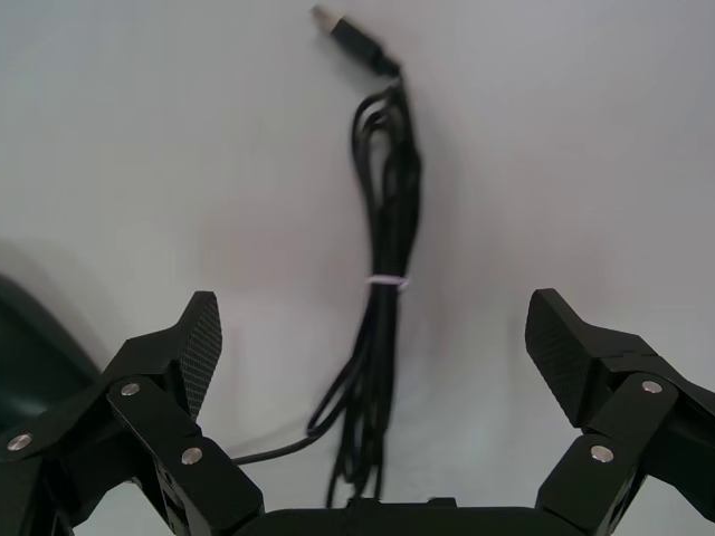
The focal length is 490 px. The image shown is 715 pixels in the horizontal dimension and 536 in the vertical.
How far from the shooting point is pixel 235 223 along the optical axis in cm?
19.3

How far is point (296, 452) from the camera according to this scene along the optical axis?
0.192 meters

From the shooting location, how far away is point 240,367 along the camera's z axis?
0.195 metres

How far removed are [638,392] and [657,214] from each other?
91mm

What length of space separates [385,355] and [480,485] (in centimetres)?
6.1

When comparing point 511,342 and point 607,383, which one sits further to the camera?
point 511,342

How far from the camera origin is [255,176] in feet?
0.625

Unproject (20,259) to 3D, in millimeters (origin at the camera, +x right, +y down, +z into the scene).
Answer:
(-152, -4, 212)

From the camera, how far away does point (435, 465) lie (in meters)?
0.182

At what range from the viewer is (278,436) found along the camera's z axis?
0.633 ft

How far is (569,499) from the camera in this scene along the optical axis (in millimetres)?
75

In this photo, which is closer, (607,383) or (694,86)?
(607,383)

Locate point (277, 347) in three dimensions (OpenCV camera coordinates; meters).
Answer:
(-0.032, 0.032, 0.191)

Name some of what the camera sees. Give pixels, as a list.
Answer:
- cord (389, 225)

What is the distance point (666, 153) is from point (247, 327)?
163mm

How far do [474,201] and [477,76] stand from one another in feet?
0.146

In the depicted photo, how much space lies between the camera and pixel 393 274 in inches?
6.82
